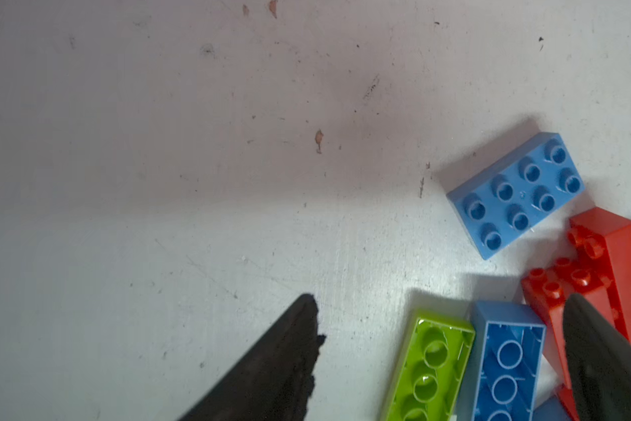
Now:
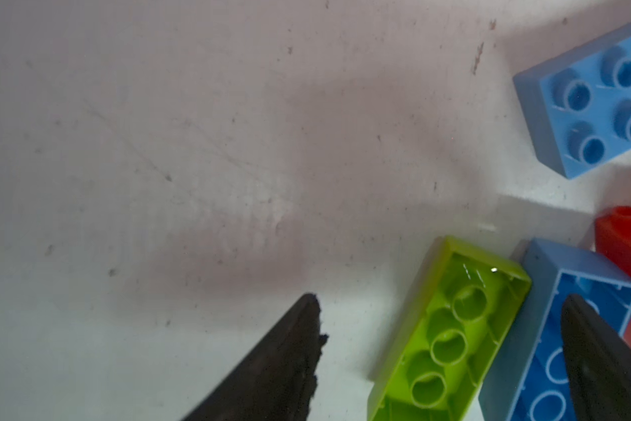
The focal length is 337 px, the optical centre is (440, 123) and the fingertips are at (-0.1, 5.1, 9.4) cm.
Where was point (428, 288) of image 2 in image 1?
[407, 347]
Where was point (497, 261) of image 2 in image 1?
[452, 321]
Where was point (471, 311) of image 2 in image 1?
[438, 360]
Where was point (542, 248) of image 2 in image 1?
[478, 308]
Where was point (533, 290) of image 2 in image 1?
[476, 339]
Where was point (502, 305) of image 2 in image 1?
[460, 352]
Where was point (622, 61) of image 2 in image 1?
[501, 185]
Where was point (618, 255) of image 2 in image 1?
[534, 305]
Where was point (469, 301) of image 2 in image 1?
[438, 353]
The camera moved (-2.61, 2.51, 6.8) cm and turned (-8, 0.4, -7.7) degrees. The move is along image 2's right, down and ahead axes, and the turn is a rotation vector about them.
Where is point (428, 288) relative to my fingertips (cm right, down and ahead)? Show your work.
In image 1: (407, 347)
Lens distortion: small
With the camera's turn undone = (407, 347) rotated by (8, -0.4, 7.7) degrees = (383, 279)
Shift in x = 383 − 428 = -45 px
Pixels from centre = 383 − 440 = -57 px
Depth = (focal length × move right − pixels from centre × move ahead) ÷ shift = (337 × (-2.61) − (-57) × 6.8) ÷ (-45) = (-879.57 − (-387.6)) ÷ (-45) = -491.97 ÷ (-45) = 10.9 cm
Right of the camera ≈ -0.4 cm
Down from the camera ≈ 5.0 cm
Offset = (right, down, depth) − fingertips = (-0.4, 5.0, 10.9) − (-0.1, 5.1, 9.4) = (-0.3, -0.1, 1.5) cm
If I closed now, would that point be between the fingertips? maybe
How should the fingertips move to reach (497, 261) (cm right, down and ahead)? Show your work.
In image 1: (452, 321)
Lens distortion: small
With the camera's turn undone = (452, 321) rotated by (8, -0.4, 7.7) degrees = (427, 262)
Shift in x = 427 − 497 = -70 px
Pixels from centre = 427 − 440 = -13 px
Depth = (focal length × move right − pixels from centre × move ahead) ÷ shift = (337 × (-2.61) − (-13) × 6.8) ÷ (-70) = (-879.57 − (-88.4)) ÷ (-70) = -791.17 ÷ (-70) = 11.3 cm
Right of the camera ≈ 1.9 cm
Down from the camera ≈ 4.3 cm
Offset = (right, down, depth) − fingertips = (1.9, 4.3, 11.3) − (-0.1, 5.1, 9.4) = (2.0, -0.8, 1.9) cm
If I closed now, would that point be between the fingertips? no
